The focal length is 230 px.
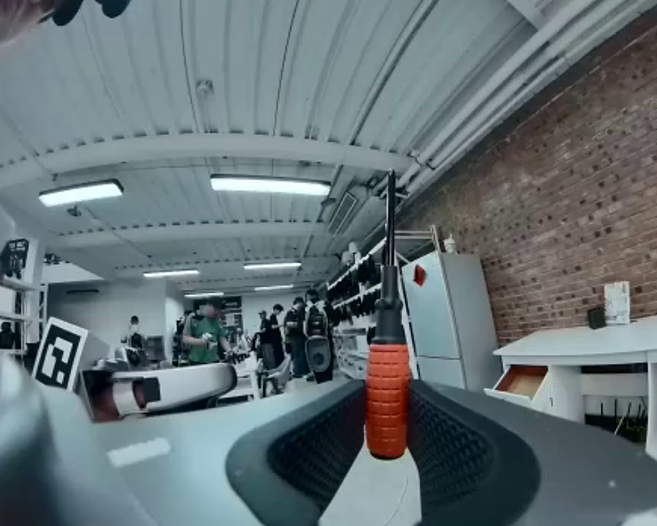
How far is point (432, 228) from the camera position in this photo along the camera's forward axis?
2.35 m

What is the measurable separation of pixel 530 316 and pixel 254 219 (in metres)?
3.96

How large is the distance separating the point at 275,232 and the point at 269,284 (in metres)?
1.63

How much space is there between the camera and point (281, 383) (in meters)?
2.38

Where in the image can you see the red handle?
(385,399)

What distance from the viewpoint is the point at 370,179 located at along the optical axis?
2971 millimetres

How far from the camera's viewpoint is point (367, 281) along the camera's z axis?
2804mm

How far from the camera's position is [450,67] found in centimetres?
135.8

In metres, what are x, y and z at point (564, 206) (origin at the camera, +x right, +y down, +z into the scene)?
(1.581, -0.425, 1.018)

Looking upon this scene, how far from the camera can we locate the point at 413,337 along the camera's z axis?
1.92 meters

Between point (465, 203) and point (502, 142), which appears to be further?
point (465, 203)

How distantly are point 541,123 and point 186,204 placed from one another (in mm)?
4117

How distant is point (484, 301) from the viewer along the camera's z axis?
5.305 ft

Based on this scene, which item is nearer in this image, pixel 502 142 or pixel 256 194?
pixel 502 142

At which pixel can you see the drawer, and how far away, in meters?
(521,380), 0.968 meters

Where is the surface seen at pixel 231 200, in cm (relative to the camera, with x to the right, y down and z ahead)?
(-138.3, -87.2, 321.8)

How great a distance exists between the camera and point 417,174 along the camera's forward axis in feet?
7.58

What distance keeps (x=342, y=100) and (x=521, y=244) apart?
1.96 metres

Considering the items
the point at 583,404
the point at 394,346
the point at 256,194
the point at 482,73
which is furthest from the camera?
the point at 256,194
